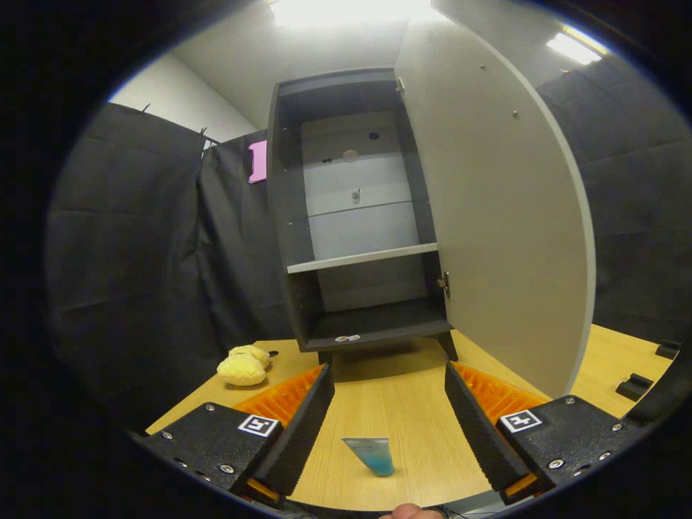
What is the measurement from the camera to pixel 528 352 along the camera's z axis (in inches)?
8.11

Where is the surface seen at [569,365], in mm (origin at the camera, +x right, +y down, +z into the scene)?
(218, 124, 132)

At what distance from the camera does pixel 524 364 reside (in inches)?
8.38

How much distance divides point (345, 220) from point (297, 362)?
53.6 cm

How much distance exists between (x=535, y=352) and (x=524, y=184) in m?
0.227

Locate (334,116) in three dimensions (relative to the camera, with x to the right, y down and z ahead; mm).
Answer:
(-73, -615, 738)

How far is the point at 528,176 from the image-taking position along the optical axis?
0.582ft

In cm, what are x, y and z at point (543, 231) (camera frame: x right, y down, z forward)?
(19.3, -3.6, 17.4)

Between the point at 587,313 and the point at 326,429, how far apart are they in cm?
43.9

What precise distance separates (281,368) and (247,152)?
4.035 ft

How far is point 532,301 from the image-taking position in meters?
0.202

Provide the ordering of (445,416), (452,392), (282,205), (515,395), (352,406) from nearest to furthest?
(515,395) < (452,392) < (445,416) < (352,406) < (282,205)

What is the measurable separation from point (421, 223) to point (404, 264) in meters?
0.160

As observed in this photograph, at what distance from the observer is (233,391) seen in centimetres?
47.8

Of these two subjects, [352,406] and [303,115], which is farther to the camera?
[303,115]

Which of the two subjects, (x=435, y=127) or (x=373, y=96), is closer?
(x=435, y=127)

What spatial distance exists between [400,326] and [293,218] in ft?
1.349

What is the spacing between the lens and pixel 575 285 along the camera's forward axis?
0.135 meters

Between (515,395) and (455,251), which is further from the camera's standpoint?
(455,251)

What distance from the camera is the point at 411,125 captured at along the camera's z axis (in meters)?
0.491

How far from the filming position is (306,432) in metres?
0.082

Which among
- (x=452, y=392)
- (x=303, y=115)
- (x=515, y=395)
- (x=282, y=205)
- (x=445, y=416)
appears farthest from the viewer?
(x=303, y=115)

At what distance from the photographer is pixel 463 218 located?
345 millimetres
